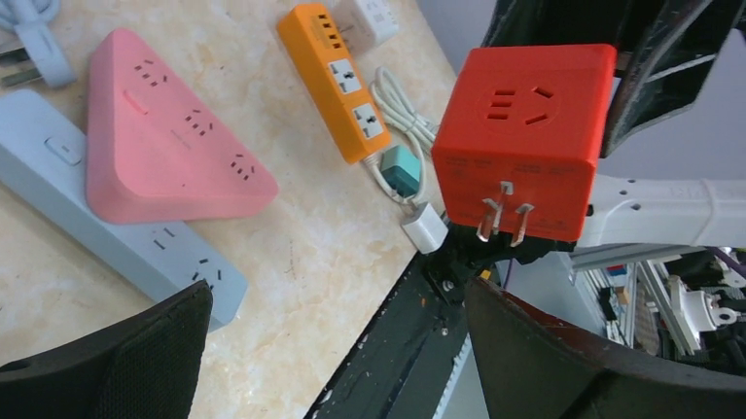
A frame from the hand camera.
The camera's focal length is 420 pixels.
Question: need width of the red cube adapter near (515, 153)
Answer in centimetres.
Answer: Approx. 5.7 centimeters

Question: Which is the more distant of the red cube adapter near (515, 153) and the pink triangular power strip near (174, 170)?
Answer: The pink triangular power strip

